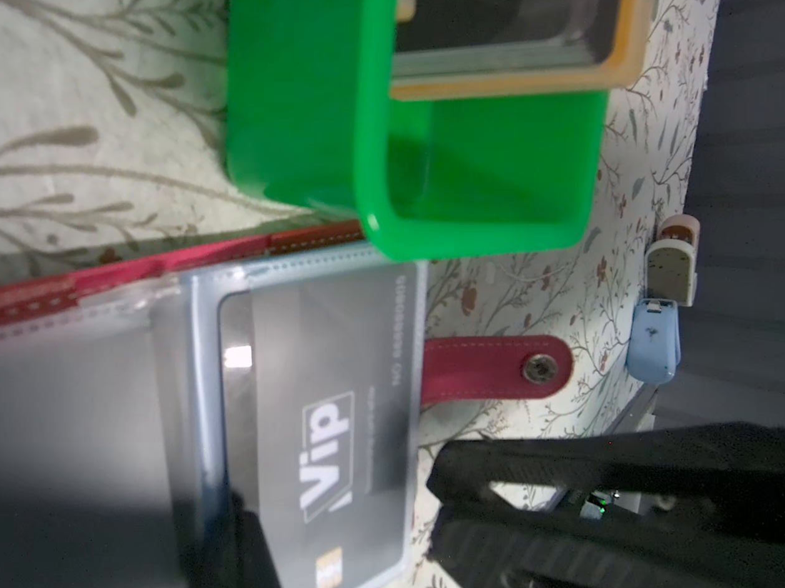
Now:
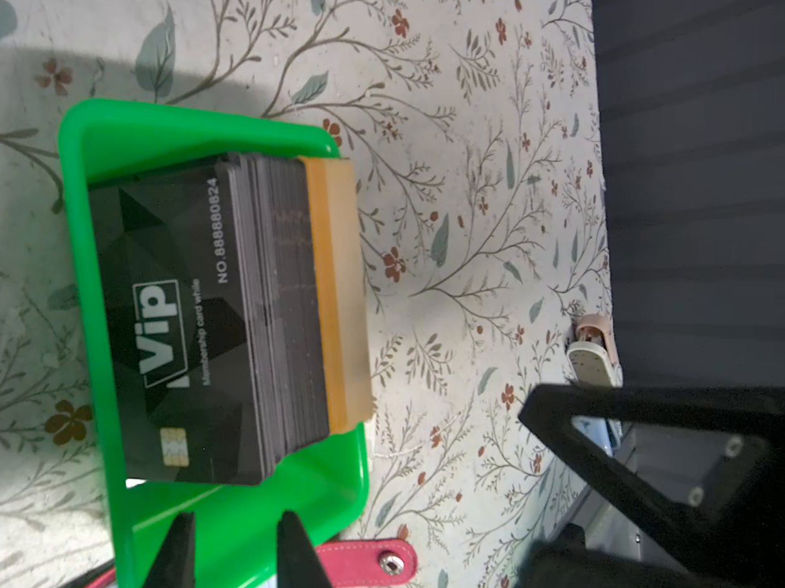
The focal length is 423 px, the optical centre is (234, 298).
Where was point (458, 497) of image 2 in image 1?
hidden
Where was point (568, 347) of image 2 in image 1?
[651, 245]
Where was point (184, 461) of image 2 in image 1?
[404, 11]
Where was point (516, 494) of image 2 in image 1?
[585, 385]
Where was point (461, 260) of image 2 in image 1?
hidden
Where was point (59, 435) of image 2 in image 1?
out of view
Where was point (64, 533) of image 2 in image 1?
[161, 142]
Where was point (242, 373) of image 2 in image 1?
out of view
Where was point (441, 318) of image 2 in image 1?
hidden
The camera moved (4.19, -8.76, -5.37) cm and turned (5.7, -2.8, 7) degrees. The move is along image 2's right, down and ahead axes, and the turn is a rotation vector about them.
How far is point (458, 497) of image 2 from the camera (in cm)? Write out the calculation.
Same point in image 1: hidden, so can't triangulate
Depth by eye ≈ 27.2 cm
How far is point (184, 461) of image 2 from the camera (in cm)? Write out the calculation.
Same point in image 1: (404, 11)
Lens distortion: small, but non-square pixels can throw off triangulation
Depth by eye ≈ 12.8 cm
